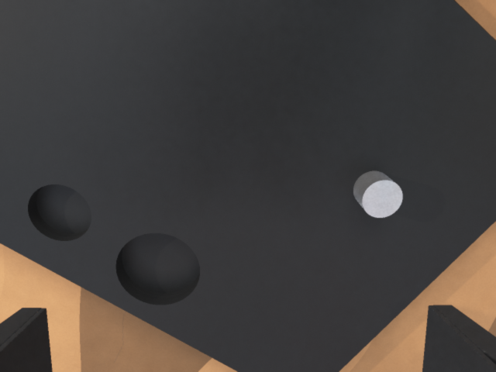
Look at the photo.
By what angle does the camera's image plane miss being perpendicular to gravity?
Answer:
20 deg
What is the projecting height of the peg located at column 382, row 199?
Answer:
11 mm
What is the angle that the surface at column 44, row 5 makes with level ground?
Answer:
0 deg
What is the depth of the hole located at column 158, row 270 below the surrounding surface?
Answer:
8 mm
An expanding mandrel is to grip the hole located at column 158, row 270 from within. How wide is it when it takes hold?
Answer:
36 mm
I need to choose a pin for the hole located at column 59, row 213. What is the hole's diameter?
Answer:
25 mm
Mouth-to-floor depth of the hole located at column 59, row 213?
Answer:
7 mm
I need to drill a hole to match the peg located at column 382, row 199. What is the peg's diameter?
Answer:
15 mm
